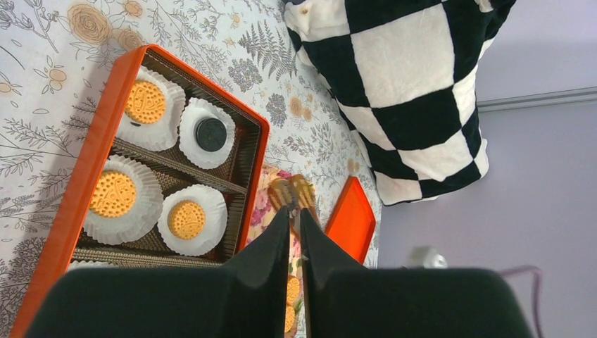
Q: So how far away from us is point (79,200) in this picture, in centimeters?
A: I'd say 26.2 cm.
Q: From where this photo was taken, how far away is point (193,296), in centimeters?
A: The depth is 3.1 cm.
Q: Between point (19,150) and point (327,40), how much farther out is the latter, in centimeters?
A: It's 29.4 cm deeper.
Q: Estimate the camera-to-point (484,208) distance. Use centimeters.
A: Estimated at 86.4 cm.
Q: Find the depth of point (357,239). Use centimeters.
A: 81.5 cm, roughly.
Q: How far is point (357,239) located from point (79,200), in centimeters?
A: That's roughly 67.2 cm.
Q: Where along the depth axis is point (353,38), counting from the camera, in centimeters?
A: Somewhere near 53.7 cm.
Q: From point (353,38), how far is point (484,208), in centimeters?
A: Roughly 64.5 cm.
